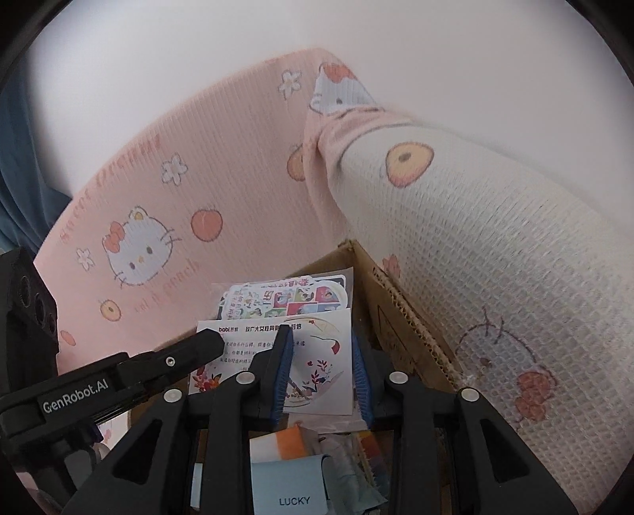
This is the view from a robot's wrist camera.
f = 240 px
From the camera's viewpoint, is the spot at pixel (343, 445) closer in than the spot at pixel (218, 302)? No
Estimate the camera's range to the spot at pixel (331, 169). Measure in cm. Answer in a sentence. The camera is 31.4 cm from the spot at pixel (331, 169).
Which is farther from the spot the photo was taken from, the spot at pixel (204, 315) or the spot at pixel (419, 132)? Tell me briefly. Looks like the spot at pixel (204, 315).
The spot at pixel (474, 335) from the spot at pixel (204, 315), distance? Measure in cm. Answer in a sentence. That's roughly 49.0 cm.
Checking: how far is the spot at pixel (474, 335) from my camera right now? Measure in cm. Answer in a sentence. That's 16.1 cm.
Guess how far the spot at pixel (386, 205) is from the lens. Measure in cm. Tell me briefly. Around 23.7 cm.
